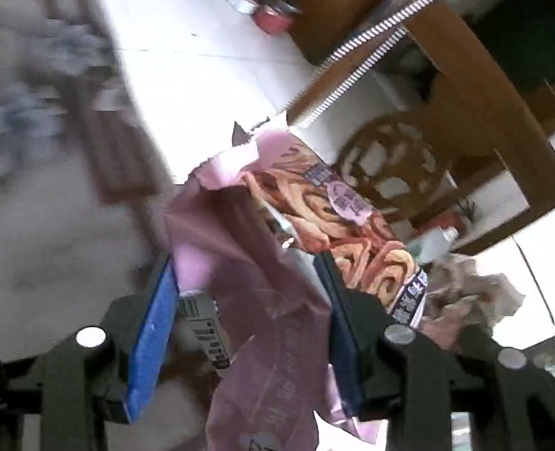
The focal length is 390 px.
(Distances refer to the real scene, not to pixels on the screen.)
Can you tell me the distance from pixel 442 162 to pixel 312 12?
194.9cm

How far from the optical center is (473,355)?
0.079 metres

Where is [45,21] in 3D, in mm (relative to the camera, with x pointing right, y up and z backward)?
(-182, 154, -233)

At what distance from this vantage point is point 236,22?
1942mm

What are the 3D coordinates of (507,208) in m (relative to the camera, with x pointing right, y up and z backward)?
(1.184, 0.043, -1.752)

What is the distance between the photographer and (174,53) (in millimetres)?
1502

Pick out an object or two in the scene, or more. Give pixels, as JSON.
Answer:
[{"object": "pink snack wrapper", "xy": [269, 324]}]

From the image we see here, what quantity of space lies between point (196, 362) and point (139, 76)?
53.74 inches

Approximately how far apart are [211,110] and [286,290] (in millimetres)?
1479

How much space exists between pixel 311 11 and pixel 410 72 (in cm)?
151.1

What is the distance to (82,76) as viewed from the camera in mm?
237

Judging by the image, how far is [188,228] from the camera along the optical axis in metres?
0.107

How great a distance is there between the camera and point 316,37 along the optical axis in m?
2.149

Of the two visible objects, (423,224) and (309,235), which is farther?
(423,224)

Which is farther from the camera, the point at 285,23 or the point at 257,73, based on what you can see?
the point at 285,23

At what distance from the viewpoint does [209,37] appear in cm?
172.3

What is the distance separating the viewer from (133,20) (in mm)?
1441

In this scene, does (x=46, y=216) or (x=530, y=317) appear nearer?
(x=46, y=216)
